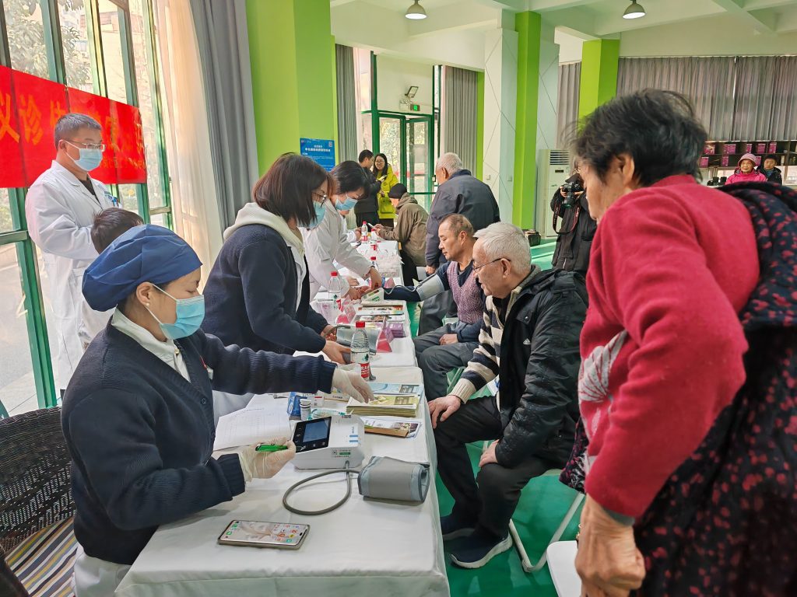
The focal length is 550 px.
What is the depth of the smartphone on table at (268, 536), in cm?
111.3
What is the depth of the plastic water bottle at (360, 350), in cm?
193.2
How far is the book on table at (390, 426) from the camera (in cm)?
155.7
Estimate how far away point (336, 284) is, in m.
3.199
